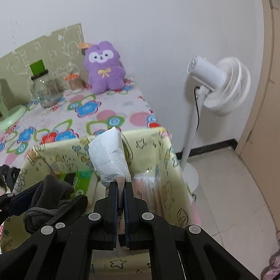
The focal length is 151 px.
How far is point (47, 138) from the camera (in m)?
0.380
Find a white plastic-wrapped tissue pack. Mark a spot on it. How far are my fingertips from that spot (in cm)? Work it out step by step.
Where the fingertips would meet: at (120, 190), depth ≈ 12.9 cm
White plastic-wrapped tissue pack: at (110, 157), depth ≈ 13.0 cm
Ahead = object depth - fingertip depth = 13.0 - 12.9 = 0.1 cm
Right of the fingertips ≈ -0.9 cm
Down from the fingertips ≈ -2.9 cm
Straight-line distance = sqrt(ahead^2 + right^2 + down^2) = sqrt(0.1^2 + (-0.9)^2 + (-2.9)^2) = 3.0 cm
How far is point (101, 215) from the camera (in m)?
0.080
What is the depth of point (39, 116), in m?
0.492
